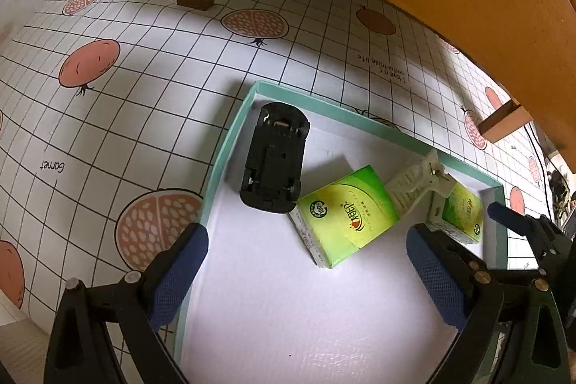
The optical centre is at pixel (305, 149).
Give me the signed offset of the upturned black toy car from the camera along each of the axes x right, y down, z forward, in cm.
(-1.8, 0.0, 14.8)

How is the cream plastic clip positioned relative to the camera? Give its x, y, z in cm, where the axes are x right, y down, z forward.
(8.4, 2.0, 16.3)

